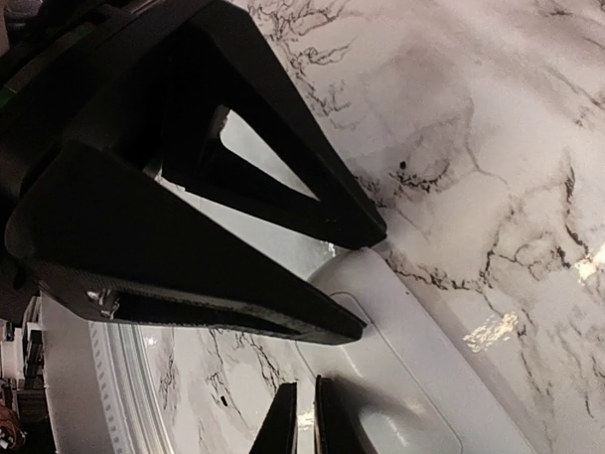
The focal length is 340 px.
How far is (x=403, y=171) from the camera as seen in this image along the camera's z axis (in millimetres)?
115

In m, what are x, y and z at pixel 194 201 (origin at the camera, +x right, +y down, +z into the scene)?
(-0.064, -0.015, 0.197)

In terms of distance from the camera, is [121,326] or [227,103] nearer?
[227,103]

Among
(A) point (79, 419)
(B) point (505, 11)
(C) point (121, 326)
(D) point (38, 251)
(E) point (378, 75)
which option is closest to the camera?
(D) point (38, 251)

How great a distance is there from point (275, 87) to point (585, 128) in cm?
9.1

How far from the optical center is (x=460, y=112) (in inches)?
4.06

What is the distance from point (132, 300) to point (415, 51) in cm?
13.0

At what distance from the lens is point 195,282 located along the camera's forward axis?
5.3 centimetres

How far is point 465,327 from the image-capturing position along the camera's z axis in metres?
0.09

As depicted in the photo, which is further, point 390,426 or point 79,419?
point 79,419

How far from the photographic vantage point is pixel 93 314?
78 mm

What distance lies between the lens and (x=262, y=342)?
144 mm

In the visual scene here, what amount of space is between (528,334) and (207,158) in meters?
0.11

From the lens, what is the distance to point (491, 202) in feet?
0.31

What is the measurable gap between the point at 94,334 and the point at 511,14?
0.39m

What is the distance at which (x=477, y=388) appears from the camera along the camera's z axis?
0.256 feet

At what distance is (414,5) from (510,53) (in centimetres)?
5.0

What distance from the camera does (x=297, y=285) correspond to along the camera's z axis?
0.07 m

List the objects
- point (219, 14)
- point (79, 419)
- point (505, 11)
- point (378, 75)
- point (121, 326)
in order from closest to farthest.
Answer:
point (219, 14)
point (505, 11)
point (378, 75)
point (121, 326)
point (79, 419)

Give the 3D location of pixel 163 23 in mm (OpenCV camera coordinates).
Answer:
(-30, -44, 61)

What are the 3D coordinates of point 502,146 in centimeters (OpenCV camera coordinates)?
(6.3, -2.5, 9.3)

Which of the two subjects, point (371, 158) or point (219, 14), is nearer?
point (219, 14)

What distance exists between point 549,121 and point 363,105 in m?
0.07
